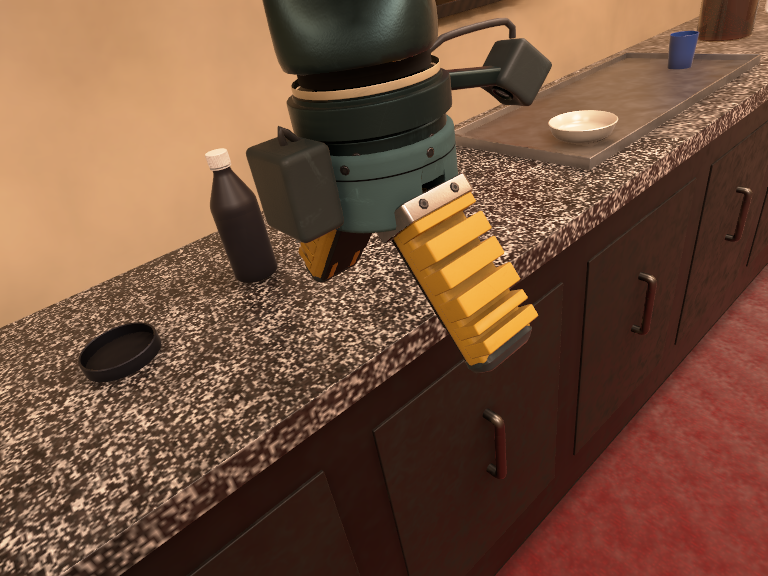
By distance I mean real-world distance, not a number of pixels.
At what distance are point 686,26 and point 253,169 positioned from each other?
246.4cm

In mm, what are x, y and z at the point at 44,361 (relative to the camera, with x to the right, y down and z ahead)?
(-516, 112, 771)

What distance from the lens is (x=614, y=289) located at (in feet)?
3.746

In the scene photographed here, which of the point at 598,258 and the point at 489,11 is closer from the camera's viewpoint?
the point at 598,258

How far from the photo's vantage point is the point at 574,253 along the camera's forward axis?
0.970m

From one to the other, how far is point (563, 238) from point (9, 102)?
3.508ft

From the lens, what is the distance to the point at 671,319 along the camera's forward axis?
4.958 feet

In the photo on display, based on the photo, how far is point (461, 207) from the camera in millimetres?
217

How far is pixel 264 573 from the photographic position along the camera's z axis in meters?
0.684

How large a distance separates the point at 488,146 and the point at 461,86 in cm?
103.5

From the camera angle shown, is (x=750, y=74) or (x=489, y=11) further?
(x=489, y=11)

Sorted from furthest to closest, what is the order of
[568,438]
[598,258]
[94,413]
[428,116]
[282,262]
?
[568,438] > [598,258] > [282,262] > [94,413] > [428,116]

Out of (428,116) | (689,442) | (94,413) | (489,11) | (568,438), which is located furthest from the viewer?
(489,11)

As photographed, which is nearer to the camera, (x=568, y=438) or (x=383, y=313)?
(x=383, y=313)

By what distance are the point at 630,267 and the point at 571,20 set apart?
1340 millimetres

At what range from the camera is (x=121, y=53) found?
1.066m

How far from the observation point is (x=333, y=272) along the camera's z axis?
308 millimetres

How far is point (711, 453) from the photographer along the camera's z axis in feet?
4.860

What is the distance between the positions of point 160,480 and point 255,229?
41.3 cm

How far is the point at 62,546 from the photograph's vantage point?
0.498 meters

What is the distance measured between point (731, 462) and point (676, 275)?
0.568 meters

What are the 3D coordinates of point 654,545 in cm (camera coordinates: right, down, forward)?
(69.0, 65.6, 129.4)

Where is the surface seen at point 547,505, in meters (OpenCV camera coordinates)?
(0.433, 0.576, 1.344)
